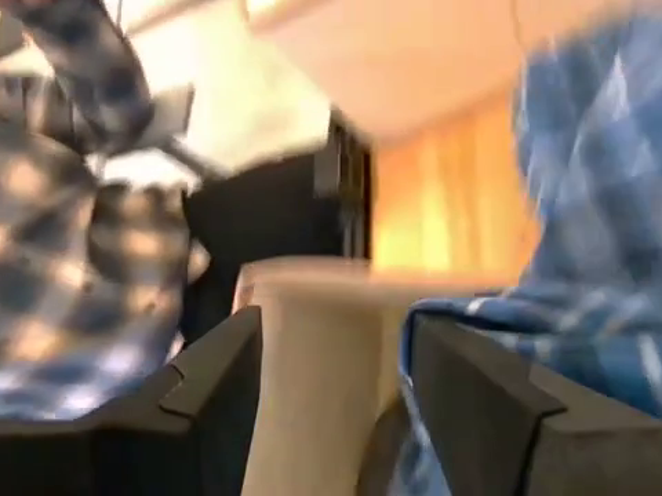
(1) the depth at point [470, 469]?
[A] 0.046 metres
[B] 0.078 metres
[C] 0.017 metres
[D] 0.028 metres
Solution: B
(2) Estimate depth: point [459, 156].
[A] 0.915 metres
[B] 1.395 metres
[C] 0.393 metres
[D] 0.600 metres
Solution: C
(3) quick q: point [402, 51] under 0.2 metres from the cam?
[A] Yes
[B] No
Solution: B
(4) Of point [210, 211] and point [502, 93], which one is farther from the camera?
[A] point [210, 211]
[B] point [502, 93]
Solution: A
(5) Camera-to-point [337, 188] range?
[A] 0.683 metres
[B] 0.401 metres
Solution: B
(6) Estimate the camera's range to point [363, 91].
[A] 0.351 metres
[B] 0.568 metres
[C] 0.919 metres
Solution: A
